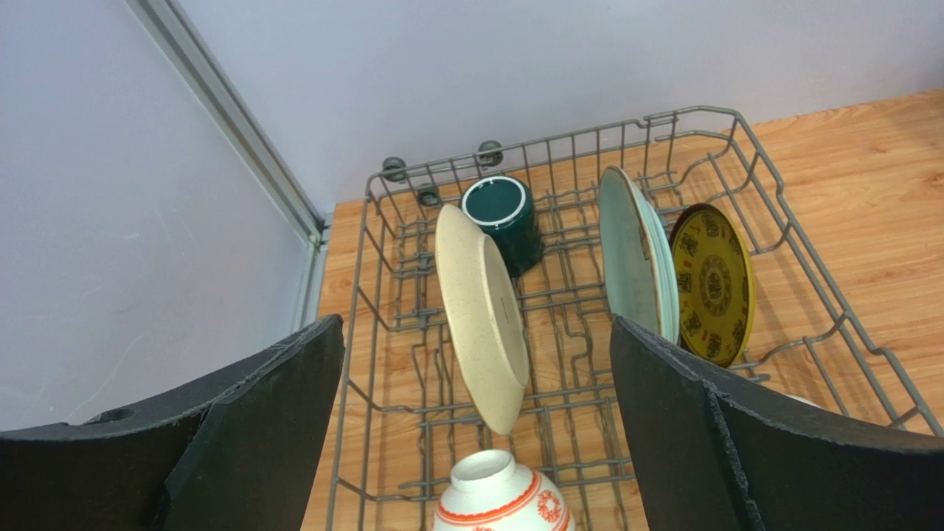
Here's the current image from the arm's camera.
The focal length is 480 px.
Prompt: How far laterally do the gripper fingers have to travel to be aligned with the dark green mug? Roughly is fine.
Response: 2 cm to the right.

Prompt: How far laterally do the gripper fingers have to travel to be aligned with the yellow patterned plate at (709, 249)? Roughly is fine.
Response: 20 cm to the right.

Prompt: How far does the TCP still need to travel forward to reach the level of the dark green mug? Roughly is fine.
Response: Around 31 cm.

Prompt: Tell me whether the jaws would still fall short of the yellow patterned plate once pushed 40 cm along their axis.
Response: No.

